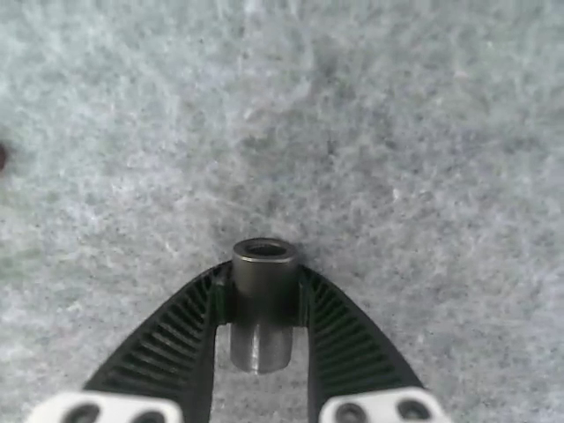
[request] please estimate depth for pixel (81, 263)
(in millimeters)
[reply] 122 mm
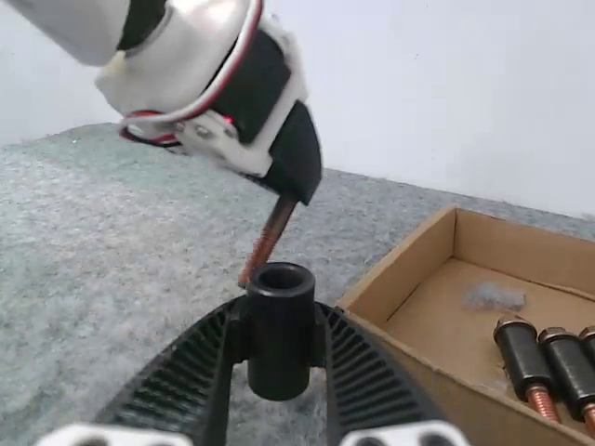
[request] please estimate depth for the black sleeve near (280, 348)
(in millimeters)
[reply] 109 mm
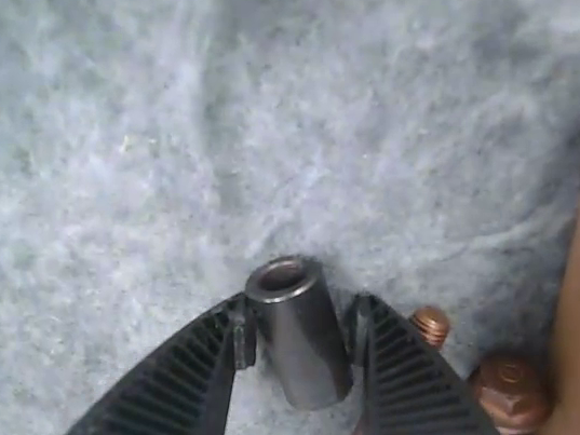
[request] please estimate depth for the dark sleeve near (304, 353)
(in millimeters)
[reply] 110 mm
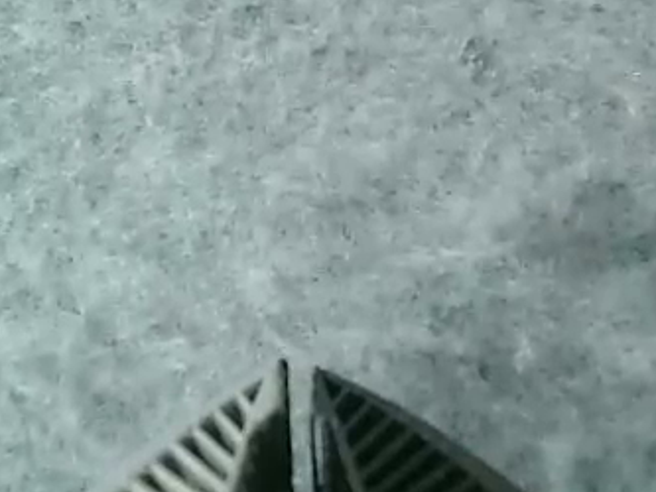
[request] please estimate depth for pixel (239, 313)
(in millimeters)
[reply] 186 mm
